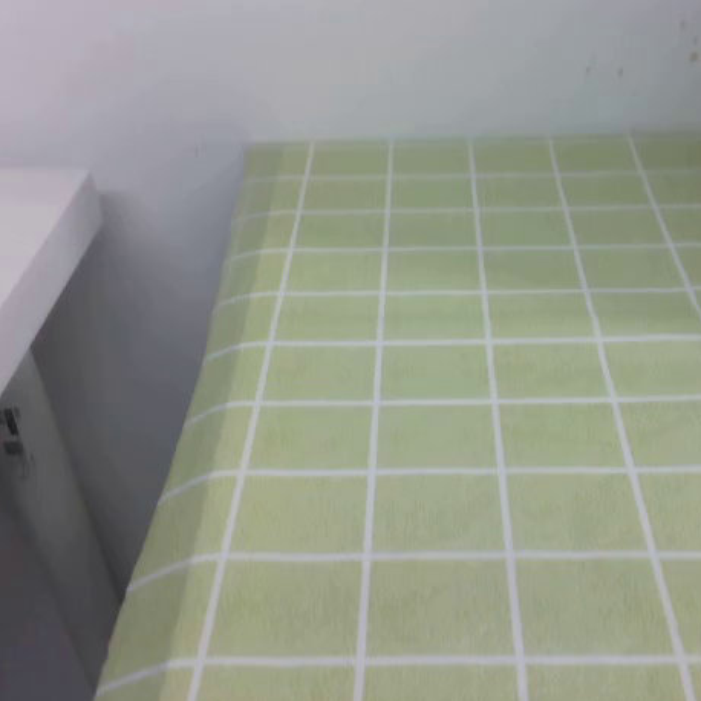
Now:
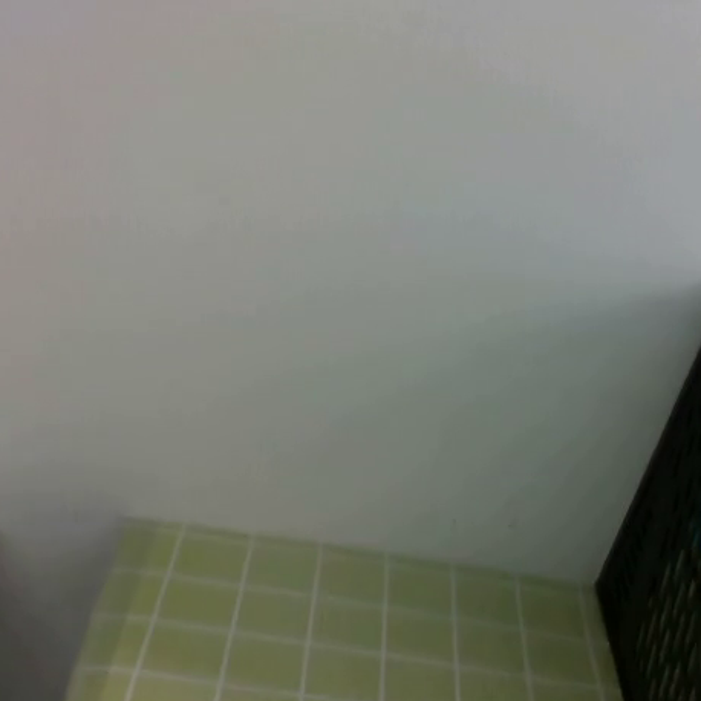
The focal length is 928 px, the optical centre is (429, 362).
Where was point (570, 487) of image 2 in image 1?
out of view
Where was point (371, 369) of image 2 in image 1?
out of view
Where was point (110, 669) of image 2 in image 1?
[262, 251]
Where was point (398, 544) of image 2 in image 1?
[559, 118]
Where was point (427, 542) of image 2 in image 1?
[593, 108]
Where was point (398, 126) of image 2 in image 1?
out of view
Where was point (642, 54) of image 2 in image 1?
out of view
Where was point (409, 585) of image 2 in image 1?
[580, 155]
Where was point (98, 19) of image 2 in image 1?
out of view
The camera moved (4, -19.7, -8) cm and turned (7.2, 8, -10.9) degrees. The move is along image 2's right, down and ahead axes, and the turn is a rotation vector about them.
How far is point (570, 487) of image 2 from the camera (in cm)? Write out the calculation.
Same point in image 1: out of view, so can't triangulate
Depth ≈ 64.5 cm
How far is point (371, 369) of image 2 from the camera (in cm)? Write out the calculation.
Same point in image 1: out of view, so can't triangulate
Depth ≈ 58.8 cm
